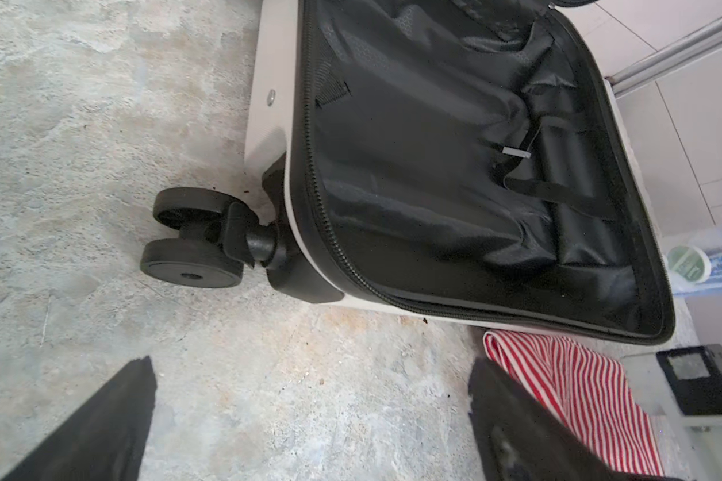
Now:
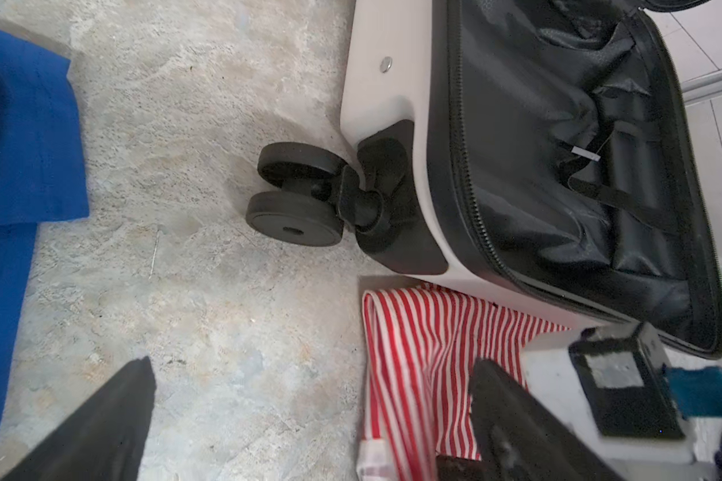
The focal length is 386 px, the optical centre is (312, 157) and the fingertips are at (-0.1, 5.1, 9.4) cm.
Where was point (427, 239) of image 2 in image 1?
[311, 267]
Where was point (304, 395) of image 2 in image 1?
[225, 447]
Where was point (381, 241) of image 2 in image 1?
[281, 274]
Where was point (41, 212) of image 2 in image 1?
out of view
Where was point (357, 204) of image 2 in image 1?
[250, 240]
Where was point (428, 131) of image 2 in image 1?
[291, 160]
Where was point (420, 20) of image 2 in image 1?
[290, 52]
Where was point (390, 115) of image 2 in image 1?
[277, 146]
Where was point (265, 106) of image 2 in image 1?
[170, 153]
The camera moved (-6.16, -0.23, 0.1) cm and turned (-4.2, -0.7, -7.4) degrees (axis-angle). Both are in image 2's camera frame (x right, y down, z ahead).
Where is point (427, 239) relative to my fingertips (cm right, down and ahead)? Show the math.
In image 1: (311, 267)
Lens distortion: small
Without the rotation = (311, 267) rotated by (4.2, 0.7, 7.4) degrees = (304, 236)
Disparity in x = 304 - 427 = -123 px
Pixels from centre = 304 - 312 = -8 px
Depth = (focal length * move right - pixels from centre * move ahead) / disparity = (386 * (-6.16) - (-8) * 0.1) / (-123) = (-2377.76 - (-0.8)) / (-123) = -2376.96 / (-123) = 19.3 cm
Right of the camera ≈ 5.8 cm
Down from the camera ≈ 3.8 cm
Offset = (right, down, depth) - fingertips = (5.8, 3.8, 19.3) - (-0.1, 5.1, 9.4) = (5.9, -1.3, 9.9) cm
Between the fingers? no
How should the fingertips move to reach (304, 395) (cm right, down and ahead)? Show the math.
In image 1: (225, 447)
Lens distortion: small
Without the rotation = (225, 447) rotated by (4.2, 0.7, 7.4) degrees = (201, 392)
Disparity in x = 201 - 304 = -103 px
Pixels from centre = 201 - 312 = -111 px
Depth = (focal length * move right - pixels from centre * move ahead) / disparity = (386 * (-6.16) - (-111) * 0.1) / (-103) = (-2377.76 - (-11.1)) / (-103) = -2366.66 / (-103) = 23.0 cm
Right of the camera ≈ -0.4 cm
Down from the camera ≈ 13.2 cm
Offset = (right, down, depth) - fingertips = (-0.4, 13.2, 23.0) - (-0.1, 5.1, 9.4) = (-0.3, 8.1, 13.6) cm
Between the fingers? no
